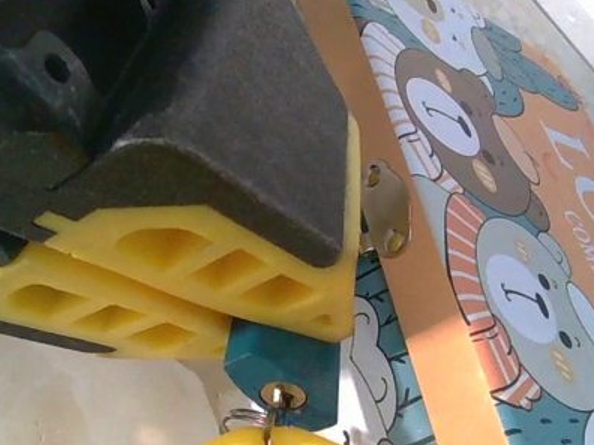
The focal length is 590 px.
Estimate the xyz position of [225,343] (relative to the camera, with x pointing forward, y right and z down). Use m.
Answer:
(0.104, -0.013, 0.022)

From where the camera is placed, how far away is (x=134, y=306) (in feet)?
0.290

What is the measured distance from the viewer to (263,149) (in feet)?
0.231

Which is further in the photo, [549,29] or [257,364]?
[549,29]

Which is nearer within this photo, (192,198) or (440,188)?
(192,198)

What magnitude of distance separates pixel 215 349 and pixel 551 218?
0.101 metres

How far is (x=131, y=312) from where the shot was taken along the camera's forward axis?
0.310ft

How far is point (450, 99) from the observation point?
157 millimetres

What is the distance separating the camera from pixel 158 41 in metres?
0.071

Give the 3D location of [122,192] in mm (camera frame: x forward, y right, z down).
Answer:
(61, -18, -3)

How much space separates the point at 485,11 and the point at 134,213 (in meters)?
0.421

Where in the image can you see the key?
(272,418)

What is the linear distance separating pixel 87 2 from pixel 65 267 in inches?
1.33

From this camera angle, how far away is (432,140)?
5.50 inches

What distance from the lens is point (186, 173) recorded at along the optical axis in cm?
6.0

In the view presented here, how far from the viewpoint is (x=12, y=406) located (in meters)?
0.138

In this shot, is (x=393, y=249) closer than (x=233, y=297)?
No

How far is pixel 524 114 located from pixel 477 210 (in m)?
0.065

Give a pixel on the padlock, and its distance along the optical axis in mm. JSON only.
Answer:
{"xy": [284, 369], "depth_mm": 99}
